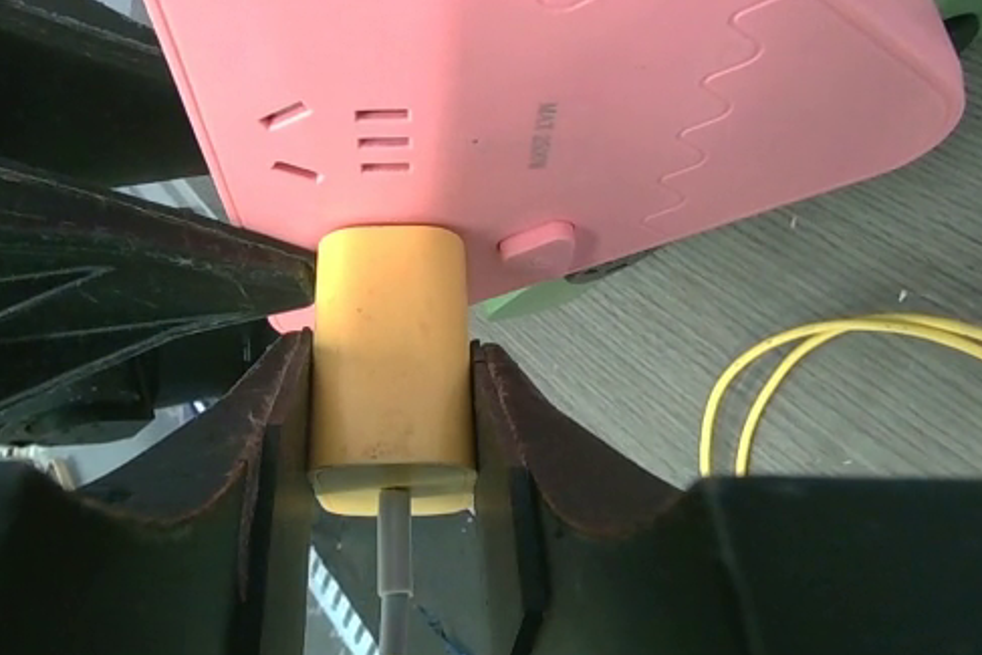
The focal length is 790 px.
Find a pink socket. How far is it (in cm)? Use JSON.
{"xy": [531, 5], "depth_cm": 9.6}
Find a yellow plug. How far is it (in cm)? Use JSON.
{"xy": [396, 359], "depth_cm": 12.5}
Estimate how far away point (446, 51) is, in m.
0.103
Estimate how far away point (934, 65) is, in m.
0.106
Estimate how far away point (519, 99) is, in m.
0.111
